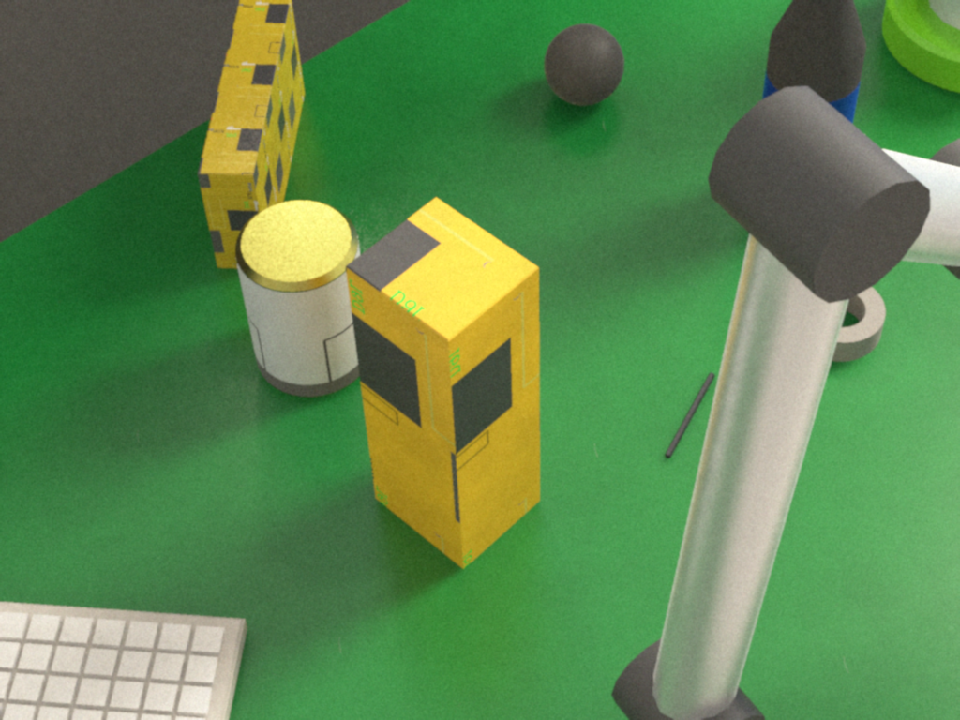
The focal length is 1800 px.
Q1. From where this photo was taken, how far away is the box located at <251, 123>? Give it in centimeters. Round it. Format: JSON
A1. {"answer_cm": 117}

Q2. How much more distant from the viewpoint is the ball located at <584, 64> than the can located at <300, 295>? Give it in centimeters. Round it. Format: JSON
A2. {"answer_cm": 20}

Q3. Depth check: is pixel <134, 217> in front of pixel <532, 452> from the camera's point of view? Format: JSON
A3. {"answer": false}

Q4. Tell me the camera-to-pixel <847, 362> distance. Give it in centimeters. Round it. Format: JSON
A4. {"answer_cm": 114}

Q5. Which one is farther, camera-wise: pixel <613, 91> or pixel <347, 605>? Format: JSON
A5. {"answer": "pixel <613, 91>"}

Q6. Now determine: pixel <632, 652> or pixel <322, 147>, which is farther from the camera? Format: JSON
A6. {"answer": "pixel <322, 147>"}

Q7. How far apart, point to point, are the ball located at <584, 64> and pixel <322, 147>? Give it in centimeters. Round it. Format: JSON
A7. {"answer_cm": 19}

